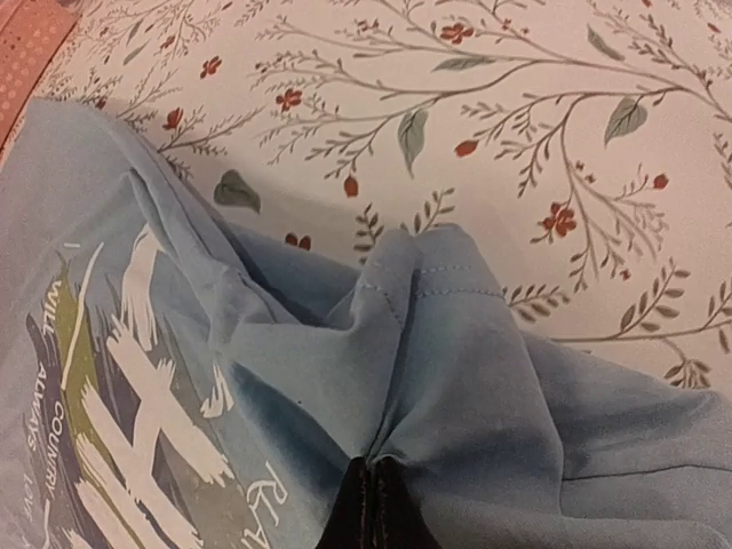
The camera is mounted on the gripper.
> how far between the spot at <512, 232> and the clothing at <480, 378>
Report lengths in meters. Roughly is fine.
I get 0.06m.
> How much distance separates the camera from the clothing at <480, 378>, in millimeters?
Its depth is about 115mm.
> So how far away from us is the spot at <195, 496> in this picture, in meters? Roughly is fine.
Looks like 0.15m.
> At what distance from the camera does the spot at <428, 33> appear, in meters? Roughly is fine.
Maybe 0.17m.
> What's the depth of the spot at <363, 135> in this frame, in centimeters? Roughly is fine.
I'd estimate 16cm.
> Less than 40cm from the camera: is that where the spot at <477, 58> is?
yes
